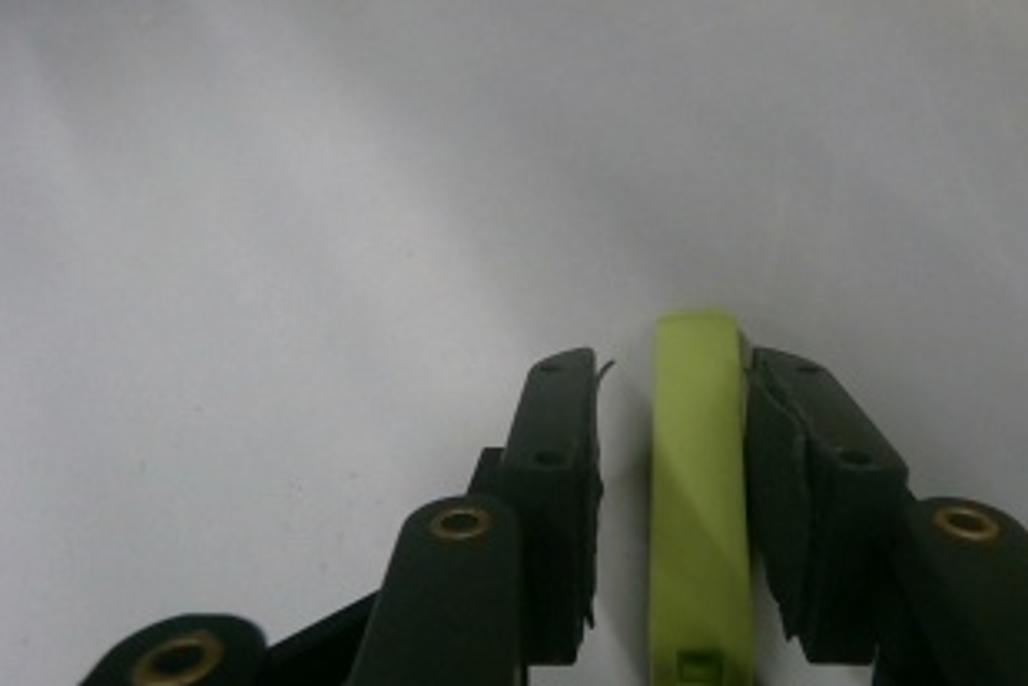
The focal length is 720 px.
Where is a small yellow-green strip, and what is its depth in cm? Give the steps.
Location: (701, 528)
Endpoints: (651, 540), (747, 540)
Size in pixels = 747 − 651 = 96 px
Physical size ≈ 1.2 cm
Depth = focal length × physical size ÷ size in pixels = 720 × 1.2 ÷ 96 = 9.0 cm
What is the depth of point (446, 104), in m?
0.156
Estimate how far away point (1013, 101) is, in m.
0.140
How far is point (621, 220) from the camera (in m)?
0.137
